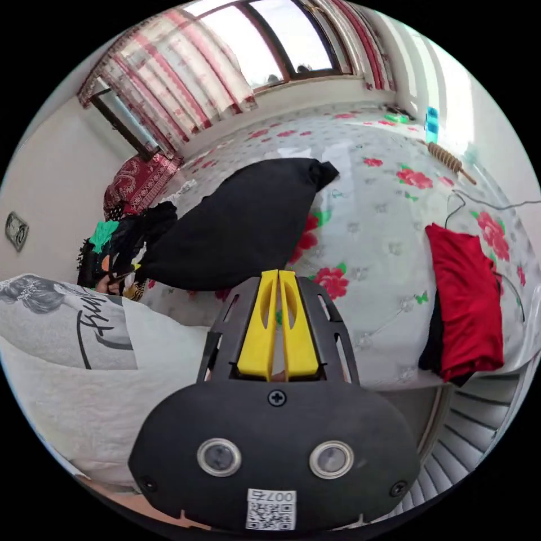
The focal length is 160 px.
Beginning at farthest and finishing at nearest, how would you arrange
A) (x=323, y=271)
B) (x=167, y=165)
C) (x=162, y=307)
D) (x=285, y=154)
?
1. (x=167, y=165)
2. (x=285, y=154)
3. (x=162, y=307)
4. (x=323, y=271)

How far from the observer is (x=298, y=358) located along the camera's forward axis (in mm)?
63

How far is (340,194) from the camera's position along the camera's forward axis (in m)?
0.484

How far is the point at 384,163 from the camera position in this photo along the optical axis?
0.481 metres

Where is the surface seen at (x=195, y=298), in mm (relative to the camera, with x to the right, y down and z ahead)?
(-269, 71, 518)

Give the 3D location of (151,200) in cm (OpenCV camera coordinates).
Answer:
(-159.7, -102.9, 160.0)

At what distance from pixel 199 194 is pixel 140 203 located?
1.346m

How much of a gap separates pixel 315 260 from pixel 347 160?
0.559m

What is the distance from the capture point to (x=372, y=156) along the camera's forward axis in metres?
0.523

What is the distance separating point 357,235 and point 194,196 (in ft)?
3.480

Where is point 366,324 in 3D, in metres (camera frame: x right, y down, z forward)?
(0.203, 0.100, 0.301)

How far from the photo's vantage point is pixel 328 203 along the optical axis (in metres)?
0.483

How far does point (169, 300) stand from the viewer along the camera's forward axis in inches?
22.69

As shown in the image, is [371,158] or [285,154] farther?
[285,154]

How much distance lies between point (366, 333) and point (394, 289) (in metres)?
0.125

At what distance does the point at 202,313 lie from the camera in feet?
1.574

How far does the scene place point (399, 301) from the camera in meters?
0.289

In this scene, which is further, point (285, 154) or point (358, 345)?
point (285, 154)

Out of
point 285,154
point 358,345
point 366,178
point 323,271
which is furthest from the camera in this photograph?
point 285,154

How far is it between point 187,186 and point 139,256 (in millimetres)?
729

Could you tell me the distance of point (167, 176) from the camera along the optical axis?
173.5 centimetres

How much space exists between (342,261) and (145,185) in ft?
8.089

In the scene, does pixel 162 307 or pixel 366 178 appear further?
pixel 162 307
